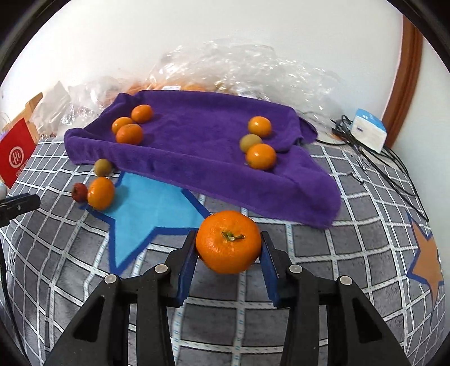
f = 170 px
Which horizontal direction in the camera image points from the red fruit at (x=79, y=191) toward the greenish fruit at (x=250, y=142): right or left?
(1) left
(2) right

(2) right

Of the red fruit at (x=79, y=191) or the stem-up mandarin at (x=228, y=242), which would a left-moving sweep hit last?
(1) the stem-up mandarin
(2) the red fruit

(2) the red fruit

